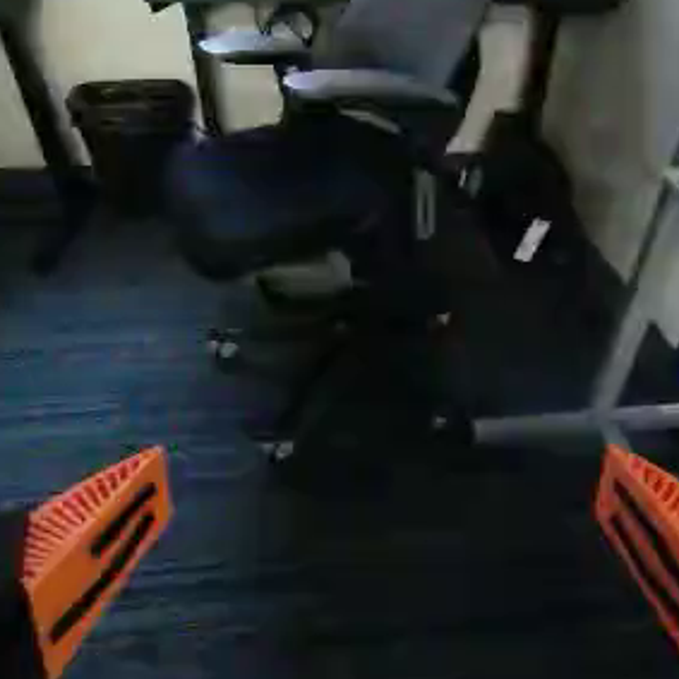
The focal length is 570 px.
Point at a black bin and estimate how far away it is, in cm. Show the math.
Position in the image: (135, 123)
Edges: (130, 82), (130, 212)
Size in the image = 212 - 82 = 130 px
True size ≈ 42.9 cm
Depth = focal length × true size / size in the image = 570 × 42.9 / 130 = 188.1 cm
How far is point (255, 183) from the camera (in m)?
1.074
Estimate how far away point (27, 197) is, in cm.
213.1
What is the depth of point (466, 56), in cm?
90.6
